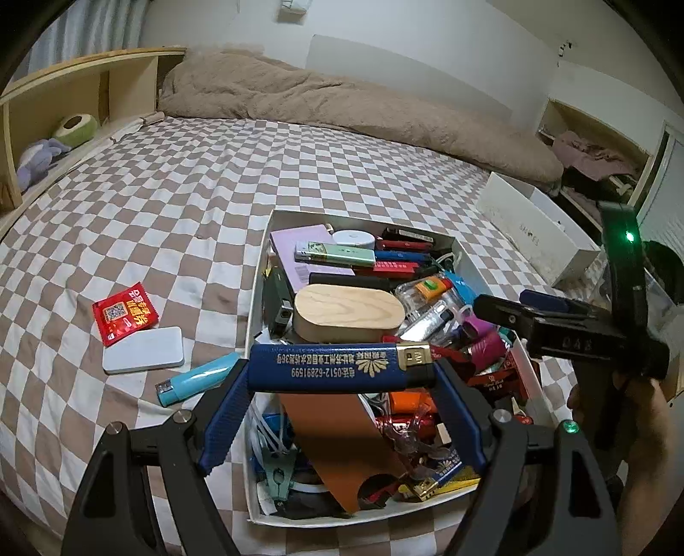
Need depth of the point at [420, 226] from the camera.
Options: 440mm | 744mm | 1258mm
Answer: 440mm
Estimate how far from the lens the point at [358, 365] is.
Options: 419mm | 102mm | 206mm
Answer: 102mm
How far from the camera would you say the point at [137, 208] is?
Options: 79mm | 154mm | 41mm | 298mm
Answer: 298mm
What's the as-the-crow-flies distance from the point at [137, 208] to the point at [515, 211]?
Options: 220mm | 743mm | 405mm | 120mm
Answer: 743mm
